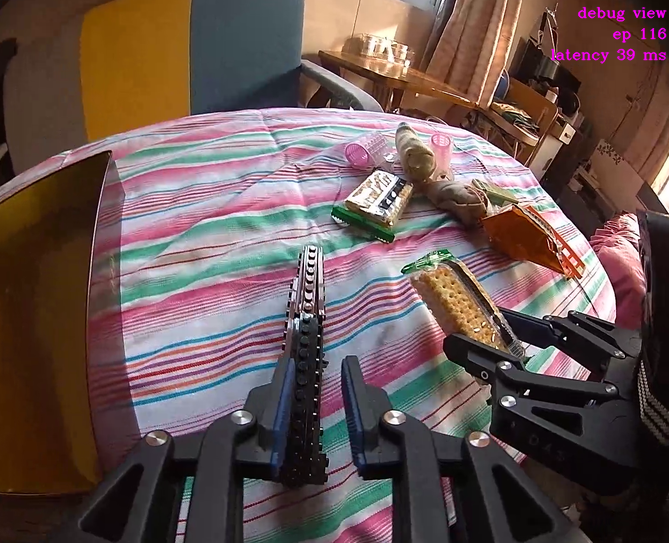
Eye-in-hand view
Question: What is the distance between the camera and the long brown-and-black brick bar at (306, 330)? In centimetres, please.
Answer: about 14.9 cm

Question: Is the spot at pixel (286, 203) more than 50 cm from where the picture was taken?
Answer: no

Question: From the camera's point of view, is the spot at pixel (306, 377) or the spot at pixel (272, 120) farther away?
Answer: the spot at pixel (272, 120)

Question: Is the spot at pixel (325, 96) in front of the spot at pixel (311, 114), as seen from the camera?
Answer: no

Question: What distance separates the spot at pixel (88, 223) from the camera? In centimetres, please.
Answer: about 18.9 cm

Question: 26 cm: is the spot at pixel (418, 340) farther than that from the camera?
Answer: no

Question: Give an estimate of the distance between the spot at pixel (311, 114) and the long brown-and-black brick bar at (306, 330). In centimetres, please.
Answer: about 39.6 cm

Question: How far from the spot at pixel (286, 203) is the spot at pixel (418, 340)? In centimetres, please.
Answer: about 16.7 cm

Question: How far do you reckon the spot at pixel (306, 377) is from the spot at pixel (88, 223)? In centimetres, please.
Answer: about 25.1 cm

